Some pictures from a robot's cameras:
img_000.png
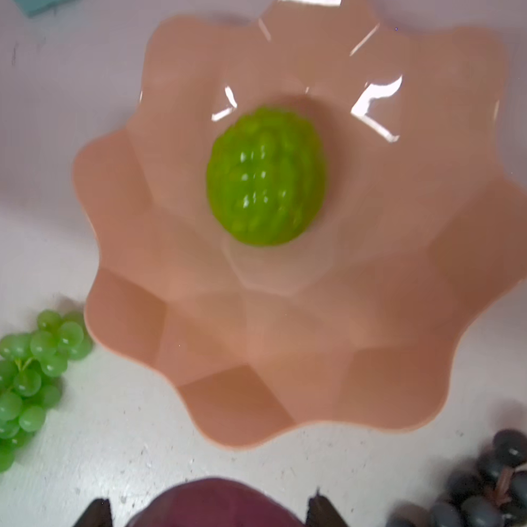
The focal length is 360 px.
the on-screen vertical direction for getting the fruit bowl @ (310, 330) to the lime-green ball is up
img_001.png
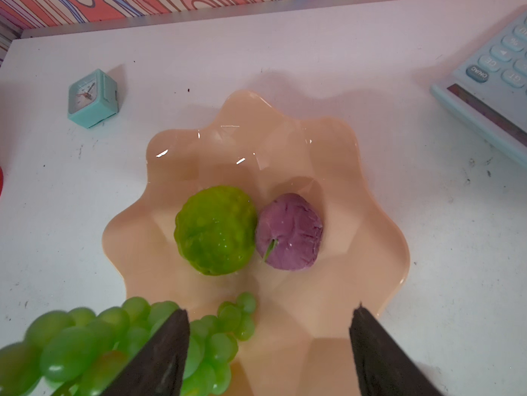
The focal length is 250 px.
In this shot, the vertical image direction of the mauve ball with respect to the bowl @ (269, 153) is down.
